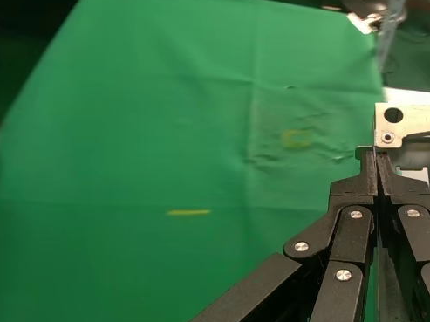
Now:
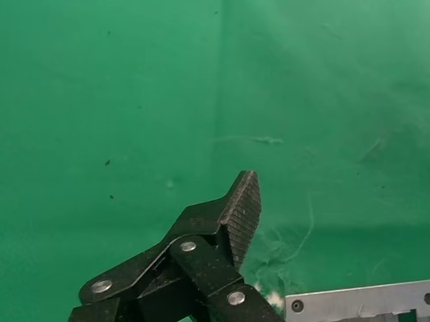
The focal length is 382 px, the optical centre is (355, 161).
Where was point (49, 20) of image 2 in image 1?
[128, 265]
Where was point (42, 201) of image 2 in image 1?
out of view
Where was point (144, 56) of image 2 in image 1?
[191, 288]
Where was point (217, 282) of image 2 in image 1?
on the gripper
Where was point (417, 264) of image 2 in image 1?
out of view
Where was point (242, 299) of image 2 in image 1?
on the gripper
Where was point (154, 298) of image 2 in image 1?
on the gripper
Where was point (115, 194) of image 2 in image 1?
out of view
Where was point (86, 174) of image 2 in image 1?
out of view
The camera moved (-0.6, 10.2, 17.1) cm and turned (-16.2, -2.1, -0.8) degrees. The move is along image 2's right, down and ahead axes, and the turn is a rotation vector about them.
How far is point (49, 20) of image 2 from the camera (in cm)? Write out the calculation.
Match in image 1: (128, 265)
Lens distortion: too large to triangulate
Depth: about 30.5 cm
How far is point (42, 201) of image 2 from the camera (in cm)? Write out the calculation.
Match in image 1: out of view, so can't triangulate
Depth: about 25.6 cm
